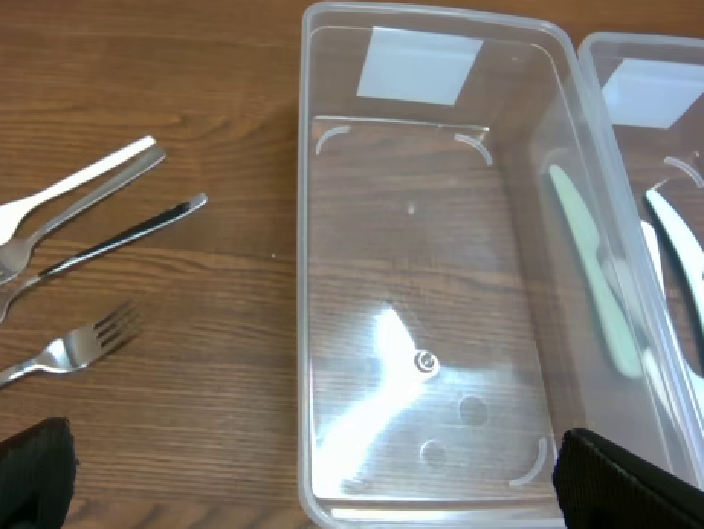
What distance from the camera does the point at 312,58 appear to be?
351 millimetres

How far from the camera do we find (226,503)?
276 mm

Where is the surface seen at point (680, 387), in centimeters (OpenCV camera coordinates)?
(15.8, 6.0, 24.8)

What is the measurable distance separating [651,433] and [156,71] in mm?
428

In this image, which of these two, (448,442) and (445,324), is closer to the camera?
(448,442)

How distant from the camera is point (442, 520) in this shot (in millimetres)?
283

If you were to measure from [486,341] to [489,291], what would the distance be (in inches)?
1.52

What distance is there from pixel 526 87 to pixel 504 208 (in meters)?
0.092

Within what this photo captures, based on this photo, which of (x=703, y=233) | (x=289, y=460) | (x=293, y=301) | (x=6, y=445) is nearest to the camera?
(x=6, y=445)

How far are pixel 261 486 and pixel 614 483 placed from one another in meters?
0.243

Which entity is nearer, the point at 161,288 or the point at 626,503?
the point at 626,503

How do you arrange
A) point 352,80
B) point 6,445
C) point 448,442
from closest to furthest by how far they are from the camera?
point 6,445 → point 448,442 → point 352,80

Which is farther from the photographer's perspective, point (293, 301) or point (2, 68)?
point (2, 68)

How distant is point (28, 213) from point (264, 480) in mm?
241

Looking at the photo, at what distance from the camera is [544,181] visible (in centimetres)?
38.3

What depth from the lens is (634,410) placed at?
27.9 centimetres

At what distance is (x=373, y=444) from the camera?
0.305m

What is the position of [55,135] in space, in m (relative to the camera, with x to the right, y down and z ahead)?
(-0.226, -0.098, 0.362)

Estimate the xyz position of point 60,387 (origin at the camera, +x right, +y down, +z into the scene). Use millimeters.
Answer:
(-176, 74, 286)

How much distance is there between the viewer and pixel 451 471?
0.305 metres

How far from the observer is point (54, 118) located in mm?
368

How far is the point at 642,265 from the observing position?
0.277 metres

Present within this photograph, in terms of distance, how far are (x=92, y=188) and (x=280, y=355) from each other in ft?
0.600
